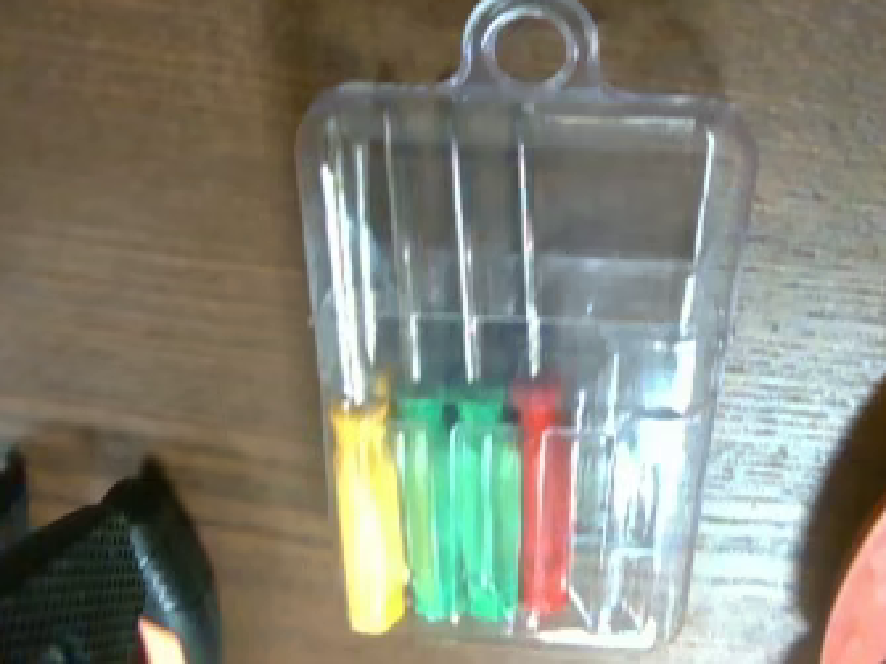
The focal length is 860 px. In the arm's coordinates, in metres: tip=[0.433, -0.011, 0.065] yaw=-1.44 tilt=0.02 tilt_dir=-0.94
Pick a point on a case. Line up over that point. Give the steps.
Case: pixel (530, 205)
Where the gripper would land: (543, 266)
Error right in the picture ~ -0.002 m
Error up in the picture ~ 0.012 m
Picture right, in the arm's axes = (cos(yaw), sin(yaw)) = (cos(-1.44), sin(-1.44)) = (0.130, -0.991)
Picture up, in the arm's axes = (-sin(yaw), cos(yaw)) = (0.991, 0.130)
Move = error right * picture right + error up * picture up = -0.002 * (0.130, -0.991) + 0.012 * (0.991, 0.130) = (0.012, 0.004) m
Goal = tip + move = (0.433, -0.011) + (0.012, 0.004) = (0.445, -0.007) m
Distance to move = sqrt(0.012**2 + 0.004**2) = 0.013 m
Lined up to begin with (within 0.02 m)? 0.013 < 0.02, so yes
